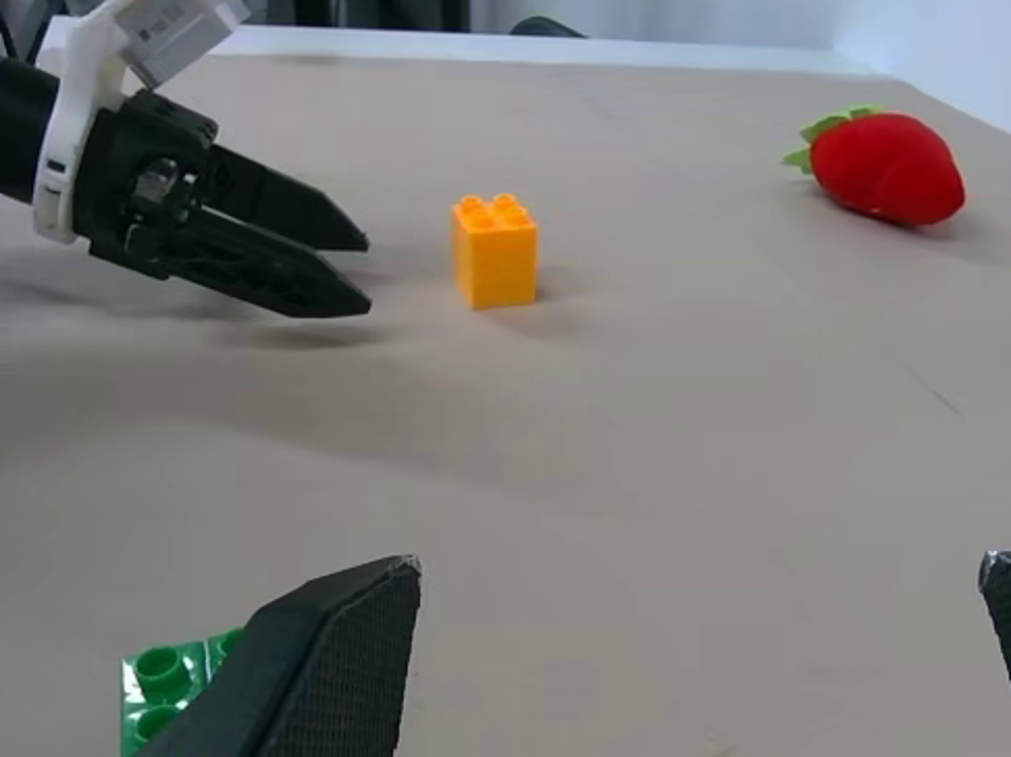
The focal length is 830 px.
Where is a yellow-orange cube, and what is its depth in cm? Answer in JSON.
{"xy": [494, 231], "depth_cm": 34.2}
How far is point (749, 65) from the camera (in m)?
0.826
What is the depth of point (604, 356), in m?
0.340
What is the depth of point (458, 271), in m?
0.365
